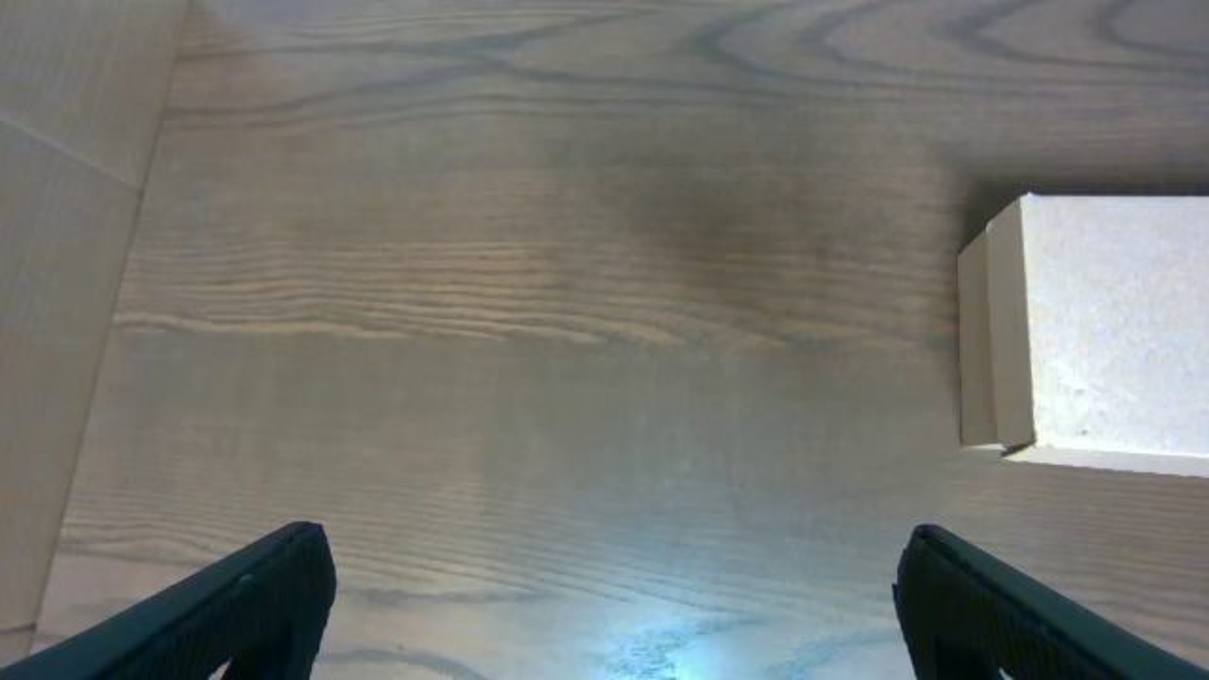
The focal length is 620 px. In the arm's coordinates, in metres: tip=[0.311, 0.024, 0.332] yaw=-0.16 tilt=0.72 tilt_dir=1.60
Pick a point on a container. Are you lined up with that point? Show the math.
Container: at (1107, 323)
Where the gripper would land if lowered vertically: (687, 510)
Gap right in the image ≈ 0.219 m
Gap up in the image ≈ 0.095 m
Image right, in the arm's axes = (cos(yaw), sin(yaw)) = (cos(-0.16), sin(-0.16)) = (0.987, -0.159)
Image up, in the arm's axes = (-sin(yaw), cos(yaw)) = (0.159, 0.987)
Move = gap right × image right + gap up × image up = 0.219 × (0.987, -0.159) + 0.095 × (0.159, 0.987) = (0.231, 0.059) m
Target = tip + move = (0.311, 0.024) + (0.231, 0.059) = (0.542, 0.083) m
Distance to move = √(0.231² + 0.059²) = 0.238 m
Lined up (within 0.02 m)? 0.238 ≥ 0.02, so no
